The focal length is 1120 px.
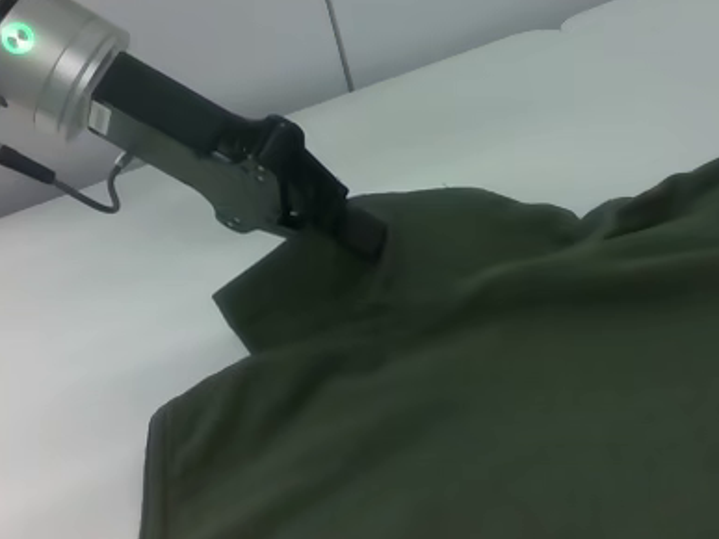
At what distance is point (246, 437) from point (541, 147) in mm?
280

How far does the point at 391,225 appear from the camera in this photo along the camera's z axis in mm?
578

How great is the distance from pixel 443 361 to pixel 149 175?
0.357 metres

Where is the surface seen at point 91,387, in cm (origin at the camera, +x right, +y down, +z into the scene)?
(-12.4, 5.5, 53.6)

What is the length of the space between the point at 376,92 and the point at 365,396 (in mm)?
387

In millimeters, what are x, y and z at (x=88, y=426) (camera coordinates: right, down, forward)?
(-119, 69, 507)

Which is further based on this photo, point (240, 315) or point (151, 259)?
point (151, 259)

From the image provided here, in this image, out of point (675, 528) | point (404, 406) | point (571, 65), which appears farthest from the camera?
point (571, 65)

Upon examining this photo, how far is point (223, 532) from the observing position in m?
0.411

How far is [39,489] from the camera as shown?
0.475m

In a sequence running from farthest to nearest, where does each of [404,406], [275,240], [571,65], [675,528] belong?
[571,65] > [275,240] > [404,406] > [675,528]

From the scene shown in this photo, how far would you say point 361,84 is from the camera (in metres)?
0.831

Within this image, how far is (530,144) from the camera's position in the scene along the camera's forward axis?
65.3cm

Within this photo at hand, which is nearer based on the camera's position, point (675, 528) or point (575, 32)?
point (675, 528)

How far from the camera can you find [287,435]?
45.0cm

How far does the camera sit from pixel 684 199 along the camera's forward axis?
0.538m

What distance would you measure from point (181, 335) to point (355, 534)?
198 mm

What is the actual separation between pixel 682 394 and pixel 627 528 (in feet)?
0.227

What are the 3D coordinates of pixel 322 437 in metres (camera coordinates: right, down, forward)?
(-0.014, 0.065, 0.442)

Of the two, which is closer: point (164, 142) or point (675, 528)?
point (675, 528)

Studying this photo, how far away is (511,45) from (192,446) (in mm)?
461

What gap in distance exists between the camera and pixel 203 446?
45.8 cm

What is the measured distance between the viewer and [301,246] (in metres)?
0.548
